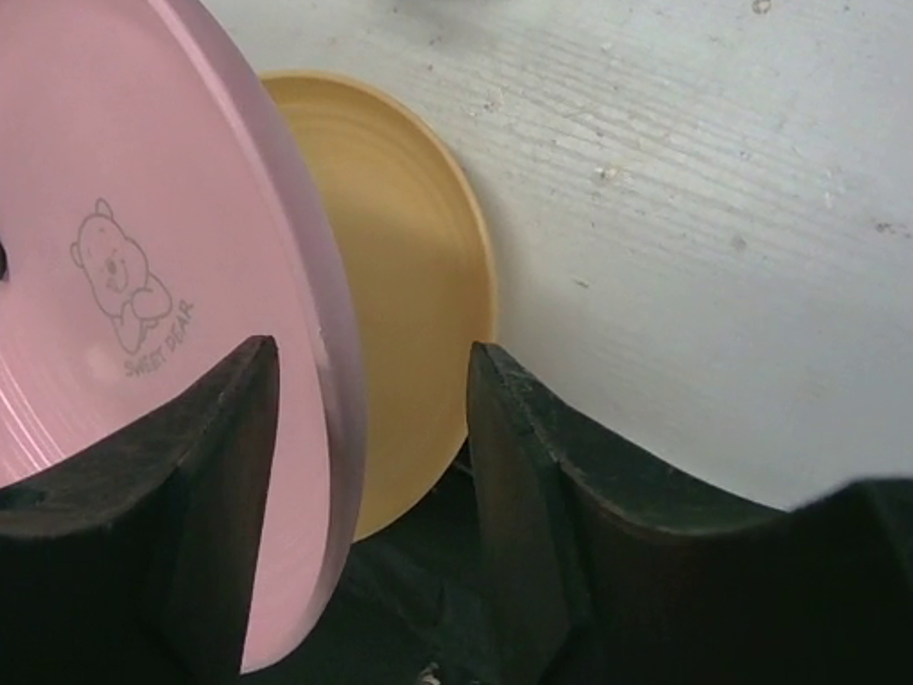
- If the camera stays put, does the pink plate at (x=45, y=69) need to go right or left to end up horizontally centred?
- right
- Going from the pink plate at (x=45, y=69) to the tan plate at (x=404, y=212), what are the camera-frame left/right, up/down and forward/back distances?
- right: 9.5 cm, down: 3.0 cm, forward: 11.9 cm
